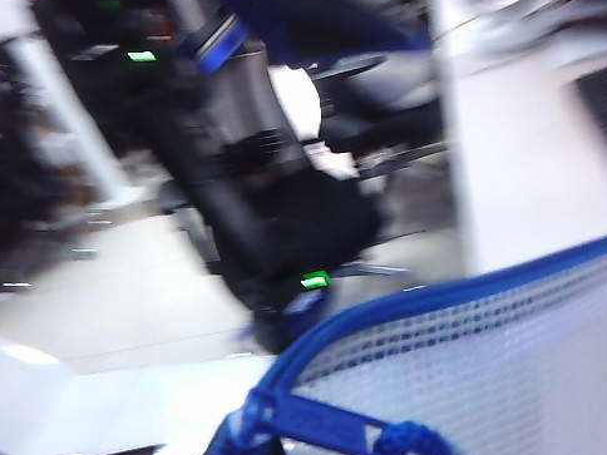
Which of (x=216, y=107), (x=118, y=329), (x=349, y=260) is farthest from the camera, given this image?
(x=118, y=329)

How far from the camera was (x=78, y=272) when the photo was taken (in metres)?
3.133

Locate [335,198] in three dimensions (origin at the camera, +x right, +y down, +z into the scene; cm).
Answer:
(9.7, -8.7, 171.4)

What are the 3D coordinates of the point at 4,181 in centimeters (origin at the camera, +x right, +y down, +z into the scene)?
(-171.9, -26.8, 329.8)

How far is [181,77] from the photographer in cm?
54.0

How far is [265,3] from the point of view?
21.7 cm

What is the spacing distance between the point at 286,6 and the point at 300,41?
0.015 metres

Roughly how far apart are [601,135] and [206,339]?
63.81 inches

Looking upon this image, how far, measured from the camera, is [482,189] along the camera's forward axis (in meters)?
0.814

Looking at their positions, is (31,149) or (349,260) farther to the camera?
(31,149)

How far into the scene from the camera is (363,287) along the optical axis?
203.8 cm

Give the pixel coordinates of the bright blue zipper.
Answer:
(488, 291)

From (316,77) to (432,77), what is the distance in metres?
0.454

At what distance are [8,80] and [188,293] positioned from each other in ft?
6.381

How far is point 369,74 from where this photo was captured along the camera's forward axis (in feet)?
6.709

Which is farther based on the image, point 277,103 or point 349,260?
point 277,103

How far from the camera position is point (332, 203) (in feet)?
5.567

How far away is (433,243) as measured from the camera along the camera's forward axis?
2.120 meters
